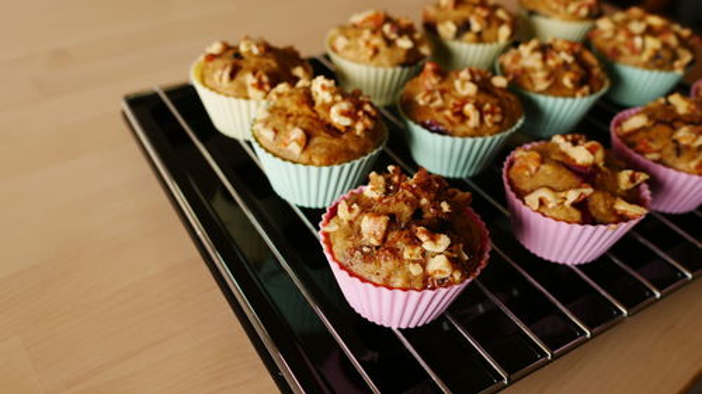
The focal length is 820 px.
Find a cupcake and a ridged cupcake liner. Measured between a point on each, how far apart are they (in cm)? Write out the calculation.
Cupcake: at (403, 247), depth ≈ 35.2 cm
Ridged cupcake liner: at (393, 297), depth ≈ 35.2 cm
Difference in the image plane ≈ 2.2 cm
Depth difference = 35.2 − 35.2 = 0.0 cm
Total distance = √(difference in the image plane² + depth difference²) = √(2.2² + 0.0²) = 2.2 cm
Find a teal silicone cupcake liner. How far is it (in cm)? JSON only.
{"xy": [313, 177], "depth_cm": 41.3}
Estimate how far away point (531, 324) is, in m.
0.375
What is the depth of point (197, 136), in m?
0.464
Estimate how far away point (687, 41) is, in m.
0.550
